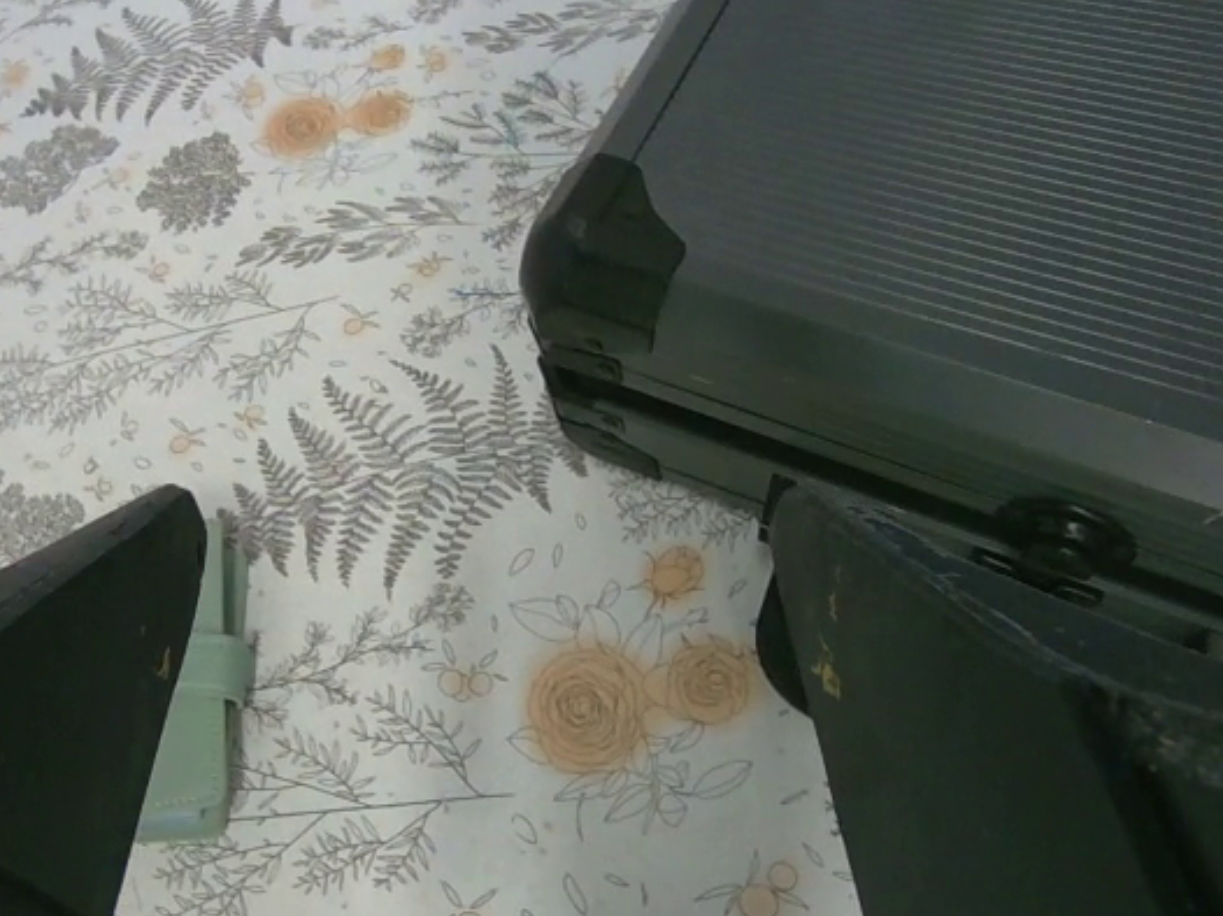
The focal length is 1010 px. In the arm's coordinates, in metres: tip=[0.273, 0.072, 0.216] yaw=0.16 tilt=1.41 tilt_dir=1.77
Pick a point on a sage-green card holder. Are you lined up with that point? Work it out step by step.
Sage-green card holder: pixel (182, 814)
Going straight down, the gripper lands at: (624, 759)
Offset right in the picture ≈ -0.143 m
Offset up in the picture ≈ -0.016 m
Picture right, in the arm's axes = (cos(yaw), sin(yaw)) = (cos(0.16), sin(0.16)) = (0.987, 0.159)
Picture up, in the arm's axes = (-sin(yaw), cos(yaw)) = (-0.159, 0.987)
Move = offset right × picture right + offset up × picture up = -0.143 × (0.987, 0.159) + (-0.016) × (-0.159, 0.987) = (-0.139, -0.039) m
Target = tip + move = (0.273, 0.072) + (-0.139, -0.039) = (0.134, 0.033) m
Distance to move = √((-0.139)² + (-0.039)²) = 0.144 m
Lined up (within 0.02 m)? 0.144 ≥ 0.02, so no
